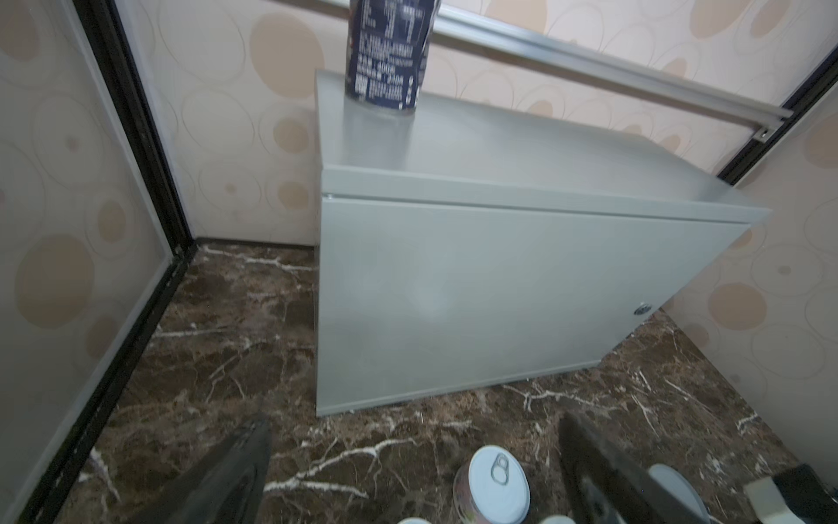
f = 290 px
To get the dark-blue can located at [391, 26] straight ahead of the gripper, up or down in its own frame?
up

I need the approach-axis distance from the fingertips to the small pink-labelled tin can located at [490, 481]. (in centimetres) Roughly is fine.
about 14 cm

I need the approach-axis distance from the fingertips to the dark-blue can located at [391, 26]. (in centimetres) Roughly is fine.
about 22 cm

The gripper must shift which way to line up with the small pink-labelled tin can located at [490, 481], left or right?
right

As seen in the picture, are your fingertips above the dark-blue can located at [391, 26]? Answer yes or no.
no

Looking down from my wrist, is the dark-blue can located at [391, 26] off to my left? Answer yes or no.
yes

